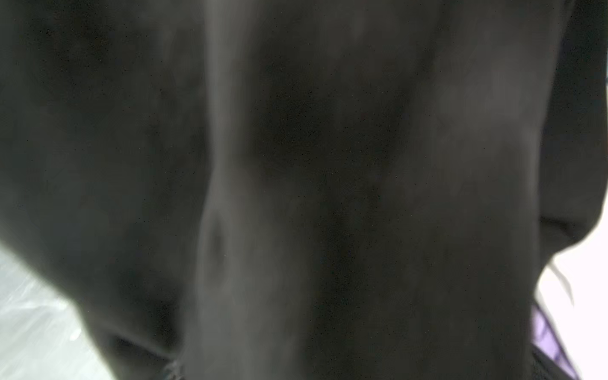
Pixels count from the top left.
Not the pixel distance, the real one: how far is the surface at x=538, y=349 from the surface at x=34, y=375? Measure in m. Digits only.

0.275

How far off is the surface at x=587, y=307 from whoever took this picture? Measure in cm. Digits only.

13.8

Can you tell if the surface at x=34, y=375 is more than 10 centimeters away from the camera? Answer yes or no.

Yes.

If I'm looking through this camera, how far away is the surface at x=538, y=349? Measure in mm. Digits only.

70

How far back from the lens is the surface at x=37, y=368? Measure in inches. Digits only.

8.5

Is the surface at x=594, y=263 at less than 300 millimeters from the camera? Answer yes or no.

Yes.

